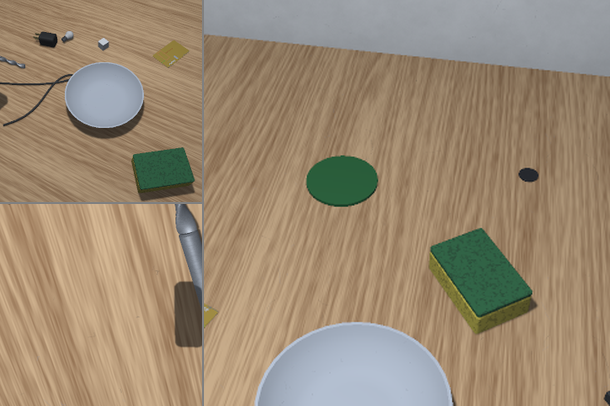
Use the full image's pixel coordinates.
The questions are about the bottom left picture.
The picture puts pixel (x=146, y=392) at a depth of 36 centimetres.
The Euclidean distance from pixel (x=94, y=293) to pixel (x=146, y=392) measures 8 centimetres.
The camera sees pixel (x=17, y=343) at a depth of 36 centimetres.
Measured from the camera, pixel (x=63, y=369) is 36 centimetres away.
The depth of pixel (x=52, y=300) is 34 centimetres.
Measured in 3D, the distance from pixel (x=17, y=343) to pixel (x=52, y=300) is 4 centimetres.
